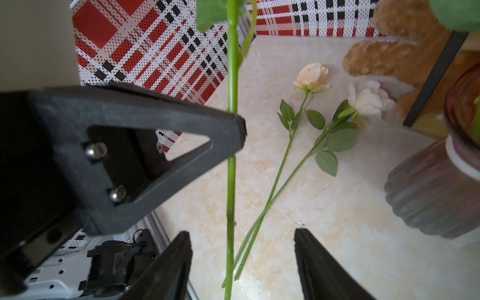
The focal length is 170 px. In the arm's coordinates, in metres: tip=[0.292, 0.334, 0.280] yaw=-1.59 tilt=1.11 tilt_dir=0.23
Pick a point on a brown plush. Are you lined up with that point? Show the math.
Brown plush: pixel (390, 60)
Going straight down, the gripper lands at: (310, 261)
Offset right in the picture ≈ 0.213 m
Offset up in the picture ≈ 0.288 m
Picture right, in the arm's axes = (cos(yaw), sin(yaw)) = (cos(-1.59), sin(-1.59)) = (-0.019, -1.000)
Picture up, in the arm's axes = (-sin(yaw), cos(yaw)) = (1.000, -0.019)
Move = offset right · picture right + offset up · picture up = 0.213 · (-0.019, -1.000) + 0.288 · (1.000, -0.019) = (0.284, -0.218) m
Target = tip + move = (0.292, 0.334) + (0.284, -0.218) = (0.576, 0.116) m
Length of the move = √(0.284² + (-0.218)²) = 0.358 m
Lined up (within 0.02 m)? 0.358 ≥ 0.02, so no
